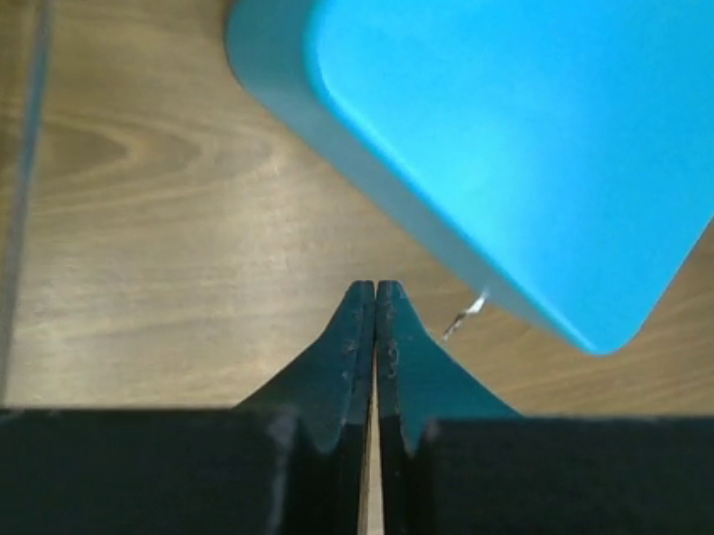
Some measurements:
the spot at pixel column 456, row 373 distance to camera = 3.7 inches.
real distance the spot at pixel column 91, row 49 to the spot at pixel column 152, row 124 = 1.1 inches.
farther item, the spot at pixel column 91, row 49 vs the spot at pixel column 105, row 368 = The spot at pixel column 105, row 368.
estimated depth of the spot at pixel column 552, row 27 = 7.4 inches.
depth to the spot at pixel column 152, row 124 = 8.3 inches.
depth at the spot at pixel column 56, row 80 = 7.7 inches.
